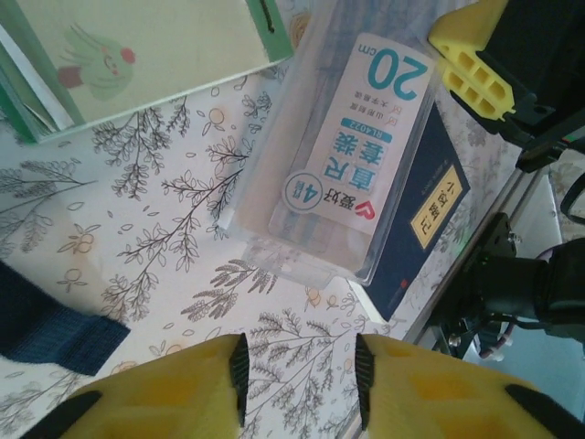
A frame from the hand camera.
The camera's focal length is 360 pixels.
Q: Is the distance from the camera to the yellow label at <420, 220> greater than the distance to the spot at <155, 80>?
A: Yes.
Q: Judging by depth only, is the spot at <495, 254> nearer to the viewer than the spot at <232, 274>?
A: No.
Q: Depth estimate for the spot at <71, 231>, please.
A: 15.7 centimetres.
